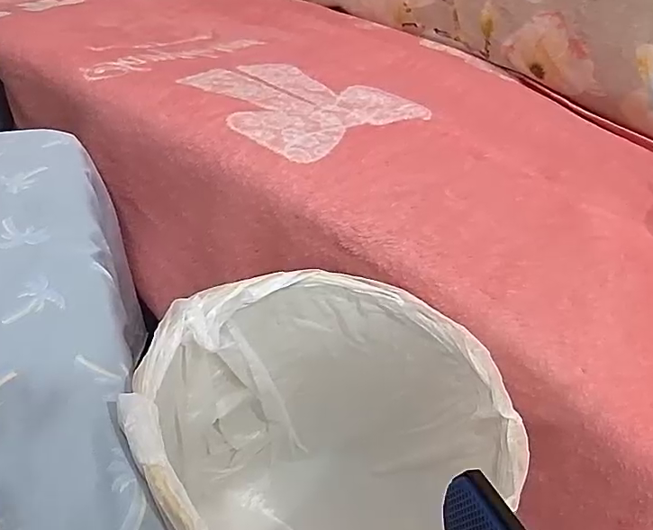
Of the spot at pixel column 630, row 263 and the spot at pixel column 289, row 64, the one sitting further away is the spot at pixel column 289, row 64.
The spot at pixel column 630, row 263 lies at a distance from the spot at pixel column 354, row 254 of about 11.7 inches.
A straight line from the spot at pixel column 289, row 64 to the spot at pixel column 387, row 479 would be 20.9 inches long.
